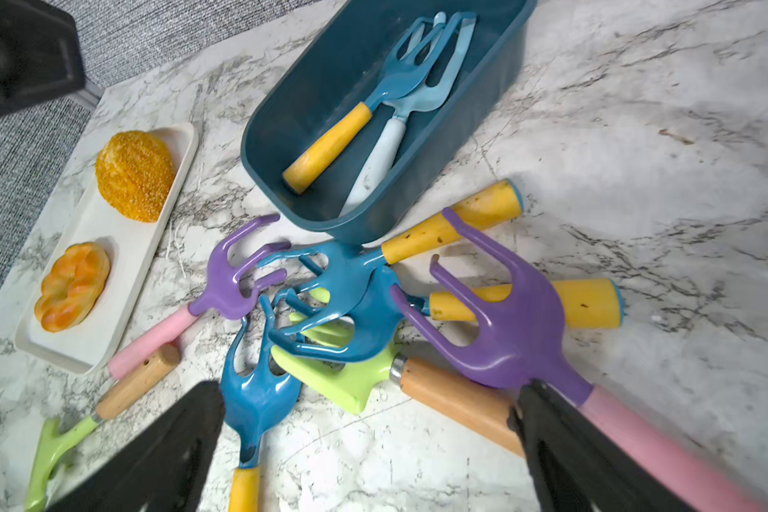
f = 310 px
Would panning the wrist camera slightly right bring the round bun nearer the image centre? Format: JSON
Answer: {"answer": "no"}
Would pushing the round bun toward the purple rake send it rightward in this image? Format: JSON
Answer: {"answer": "yes"}
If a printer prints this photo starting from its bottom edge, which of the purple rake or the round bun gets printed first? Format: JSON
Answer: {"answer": "the purple rake"}
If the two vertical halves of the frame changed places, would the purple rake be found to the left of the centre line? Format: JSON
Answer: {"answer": "yes"}
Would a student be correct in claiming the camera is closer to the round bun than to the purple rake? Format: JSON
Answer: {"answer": "no"}
